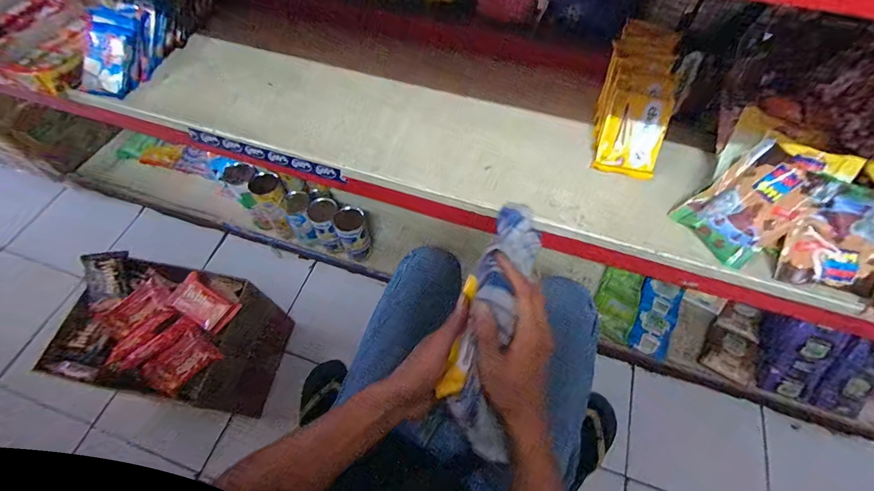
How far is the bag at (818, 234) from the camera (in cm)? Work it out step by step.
Edges: (844, 183), (844, 289)
Real span ≈ 14.2 cm
Apparent span = 289 - 183 = 106 px
Focal length ≈ 370 px
Distance = focal length × real span / apparent span = 370 × 14.2 / 106 = 49.6 cm
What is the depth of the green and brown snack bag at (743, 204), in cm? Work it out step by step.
Edges: (705, 245), (807, 165)
Real span ≈ 18.5 cm
Apparent span = √((807 - 705)² + (245 - 165)²) = 130 px
Distance = focal length × real span / apparent span = 370 × 18.5 / 130 = 52.7 cm
